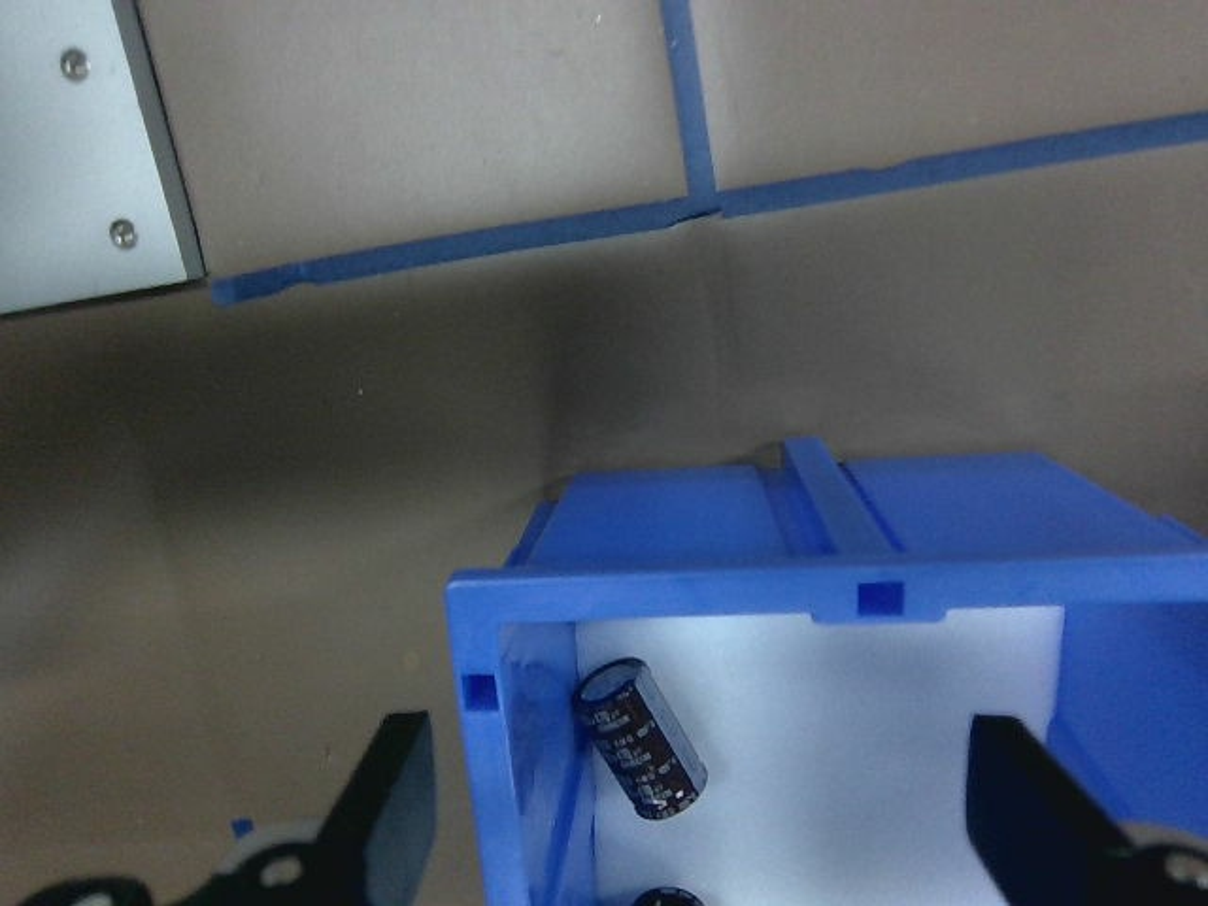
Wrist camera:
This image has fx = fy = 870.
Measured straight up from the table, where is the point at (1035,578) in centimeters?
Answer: ~13.9 cm
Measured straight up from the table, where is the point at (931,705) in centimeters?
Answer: ~2.9 cm
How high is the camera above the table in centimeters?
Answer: ~32.9 cm
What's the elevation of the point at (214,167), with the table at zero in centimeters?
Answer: ~0.0 cm
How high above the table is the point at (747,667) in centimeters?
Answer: ~2.9 cm
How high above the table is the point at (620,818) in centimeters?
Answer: ~3.0 cm
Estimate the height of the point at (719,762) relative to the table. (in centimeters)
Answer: ~2.9 cm
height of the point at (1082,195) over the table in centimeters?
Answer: ~0.0 cm
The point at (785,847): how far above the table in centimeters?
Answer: ~2.8 cm
